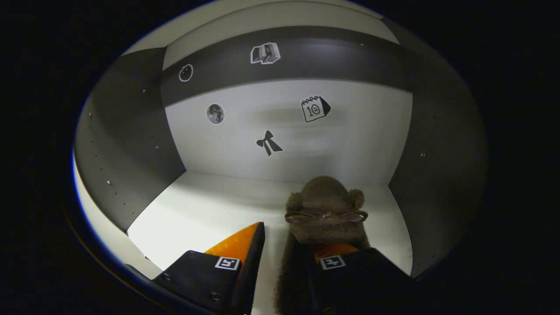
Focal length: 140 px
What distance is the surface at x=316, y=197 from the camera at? 0.132 m
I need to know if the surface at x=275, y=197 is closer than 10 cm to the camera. no
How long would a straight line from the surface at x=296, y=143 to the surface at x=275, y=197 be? 0.115 m
